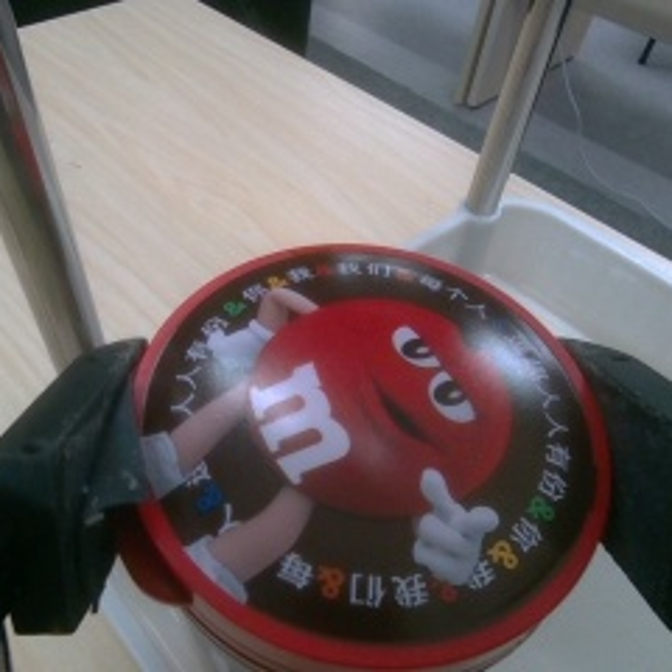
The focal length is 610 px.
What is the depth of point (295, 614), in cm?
6.6
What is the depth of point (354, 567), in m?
0.070
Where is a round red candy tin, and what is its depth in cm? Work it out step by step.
Position in the image: (373, 443)
Endpoints: (144, 457), (606, 457)
Apparent span = 606 - 144 = 462 px
Real span ~ 6.1 cm
Depth = focal length * real span / apparent span = 610 * 6.1 / 462 = 8.1 cm
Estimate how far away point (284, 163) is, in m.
0.364
